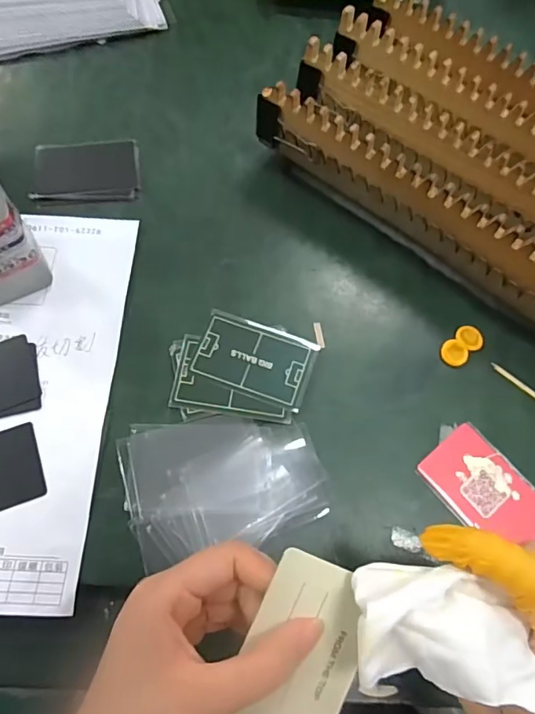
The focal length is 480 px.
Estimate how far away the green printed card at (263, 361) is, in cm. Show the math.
Edge pixels: (200, 340), (308, 379)
Real span ≈ 8.7 cm
Span in pixels = √((308 − 200)² + (379 − 340)²) = 115 px
Depth = focal length × real span / span in pixels = 480 × 8.7 / 115 = 36.3 cm
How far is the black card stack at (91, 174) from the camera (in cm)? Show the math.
Edge pixels: (34, 175), (140, 171)
Real span ≈ 9.5 cm
Span in pixels = √((140 − 34)² + (175 − 171)²) = 106 px
Depth = focal length × real span / span in pixels = 480 × 9.5 / 106 = 43.0 cm
